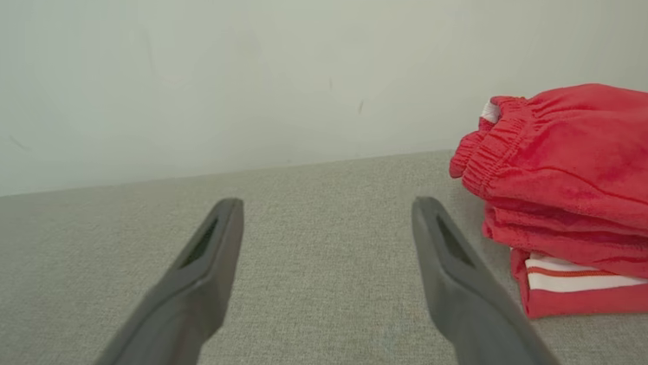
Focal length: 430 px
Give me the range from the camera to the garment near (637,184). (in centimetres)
20.4 cm.
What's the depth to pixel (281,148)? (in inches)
23.6 in.
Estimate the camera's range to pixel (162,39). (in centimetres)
54.1 cm.
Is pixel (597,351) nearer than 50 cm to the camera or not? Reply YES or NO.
YES.
